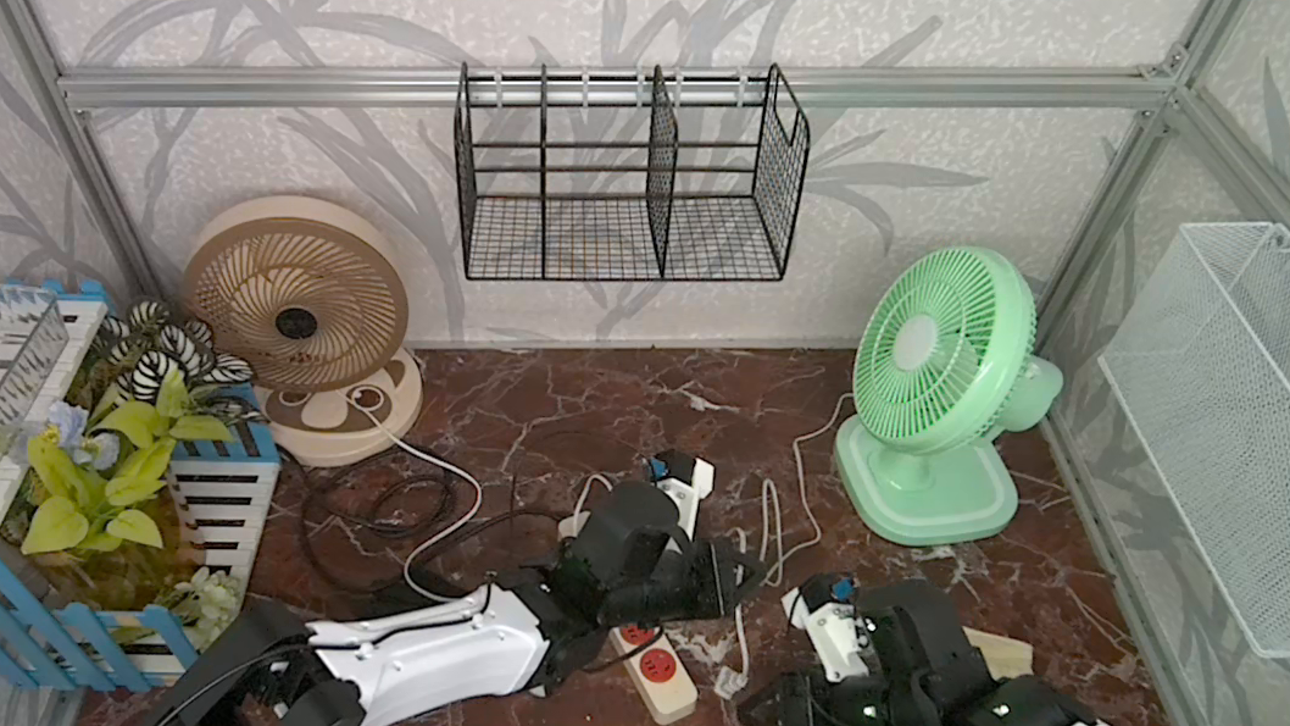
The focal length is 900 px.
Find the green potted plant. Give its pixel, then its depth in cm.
(116, 527), 75.1 cm
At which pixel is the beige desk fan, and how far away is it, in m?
(305, 299), 0.938 m
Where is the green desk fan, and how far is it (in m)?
(951, 361), 0.857 m
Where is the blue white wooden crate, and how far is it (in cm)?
(70, 506), 75.6 cm
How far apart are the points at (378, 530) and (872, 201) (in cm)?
72.0
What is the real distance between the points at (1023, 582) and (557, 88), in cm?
75.2
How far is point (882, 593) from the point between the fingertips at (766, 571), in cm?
14.1
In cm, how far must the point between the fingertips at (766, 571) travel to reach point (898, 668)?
17.3
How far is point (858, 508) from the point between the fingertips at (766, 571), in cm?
28.6
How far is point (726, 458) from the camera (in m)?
1.12
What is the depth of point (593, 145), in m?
1.04
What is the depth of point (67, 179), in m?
1.02
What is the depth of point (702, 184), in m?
1.09
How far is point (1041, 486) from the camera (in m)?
1.09
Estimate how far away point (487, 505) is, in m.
1.07
